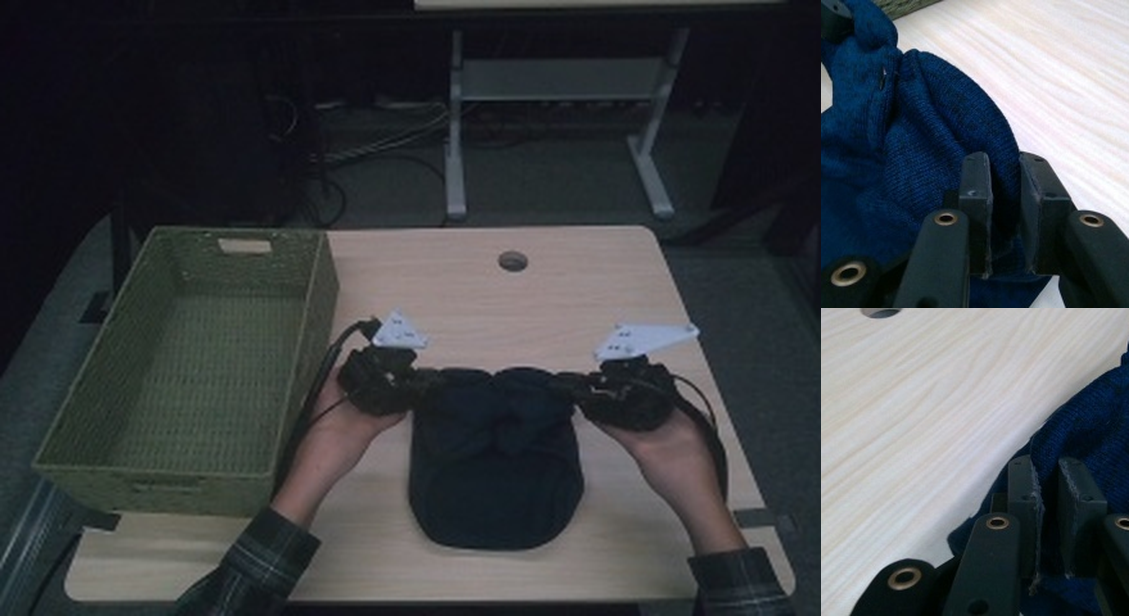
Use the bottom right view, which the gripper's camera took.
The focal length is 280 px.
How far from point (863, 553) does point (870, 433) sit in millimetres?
104

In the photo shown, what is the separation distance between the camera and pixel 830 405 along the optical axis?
28.1 centimetres

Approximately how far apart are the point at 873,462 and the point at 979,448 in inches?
3.42

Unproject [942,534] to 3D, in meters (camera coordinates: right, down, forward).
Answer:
(-0.022, 0.052, 0.206)

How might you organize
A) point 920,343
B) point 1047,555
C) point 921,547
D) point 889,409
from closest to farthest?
point 1047,555 < point 921,547 < point 889,409 < point 920,343

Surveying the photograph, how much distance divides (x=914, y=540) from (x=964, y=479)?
5.8cm

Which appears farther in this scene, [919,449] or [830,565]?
[919,449]

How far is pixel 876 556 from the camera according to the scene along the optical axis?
203 millimetres

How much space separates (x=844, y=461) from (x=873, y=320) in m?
0.194

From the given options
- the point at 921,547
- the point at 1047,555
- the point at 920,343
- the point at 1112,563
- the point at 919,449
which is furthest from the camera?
the point at 920,343

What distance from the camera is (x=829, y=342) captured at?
0.330 meters

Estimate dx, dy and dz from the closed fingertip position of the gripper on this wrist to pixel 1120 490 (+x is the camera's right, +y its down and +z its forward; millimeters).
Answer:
(29, 4, -8)

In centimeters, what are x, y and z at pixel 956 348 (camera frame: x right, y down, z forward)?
(-1.9, -12.3, 30.9)

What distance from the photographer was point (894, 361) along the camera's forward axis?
306 millimetres

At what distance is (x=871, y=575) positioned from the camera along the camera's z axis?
0.647 feet

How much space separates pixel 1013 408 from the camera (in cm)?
26.0

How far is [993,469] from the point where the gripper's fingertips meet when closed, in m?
0.120

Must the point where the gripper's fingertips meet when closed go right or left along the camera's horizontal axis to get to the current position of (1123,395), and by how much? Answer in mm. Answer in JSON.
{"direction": "right", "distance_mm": 33}

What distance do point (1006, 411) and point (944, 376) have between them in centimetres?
7.6

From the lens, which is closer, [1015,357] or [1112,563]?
[1112,563]

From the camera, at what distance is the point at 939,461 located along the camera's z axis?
237 mm

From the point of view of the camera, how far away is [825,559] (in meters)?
0.207

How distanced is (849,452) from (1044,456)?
0.199 metres

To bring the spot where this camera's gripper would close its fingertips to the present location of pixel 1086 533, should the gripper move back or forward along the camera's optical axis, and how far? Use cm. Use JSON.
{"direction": "back", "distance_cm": 3.7}

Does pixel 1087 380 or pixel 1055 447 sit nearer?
pixel 1055 447

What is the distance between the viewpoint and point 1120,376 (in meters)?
0.107

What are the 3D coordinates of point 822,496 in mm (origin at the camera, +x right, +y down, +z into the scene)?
(-114, 26, 232)
